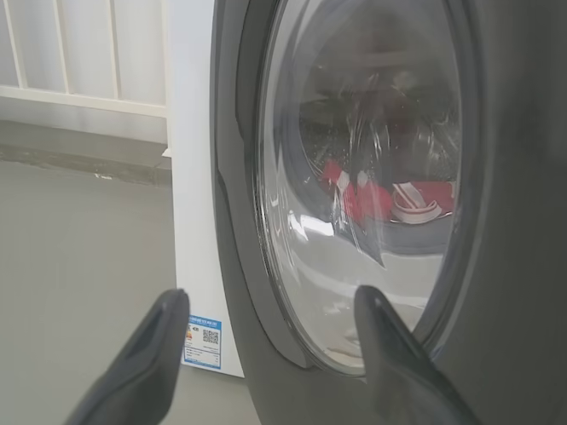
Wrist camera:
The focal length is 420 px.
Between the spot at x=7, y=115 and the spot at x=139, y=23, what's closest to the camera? spot at x=139, y=23
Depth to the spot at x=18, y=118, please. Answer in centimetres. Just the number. 150
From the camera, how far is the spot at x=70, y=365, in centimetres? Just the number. 70
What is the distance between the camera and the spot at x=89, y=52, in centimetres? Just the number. 127
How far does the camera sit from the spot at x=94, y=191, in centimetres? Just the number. 131
